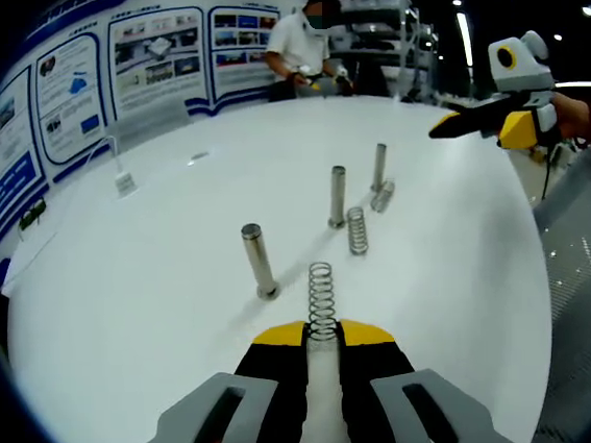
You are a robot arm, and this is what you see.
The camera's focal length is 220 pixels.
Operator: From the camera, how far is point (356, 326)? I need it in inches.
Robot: 3.7 in
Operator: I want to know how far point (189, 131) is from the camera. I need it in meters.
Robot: 0.711 m
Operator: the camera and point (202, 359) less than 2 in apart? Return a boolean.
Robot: false
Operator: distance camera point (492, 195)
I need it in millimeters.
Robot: 234 mm
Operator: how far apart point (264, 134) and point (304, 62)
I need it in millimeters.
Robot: 1172 mm
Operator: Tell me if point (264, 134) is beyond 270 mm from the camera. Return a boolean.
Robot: true
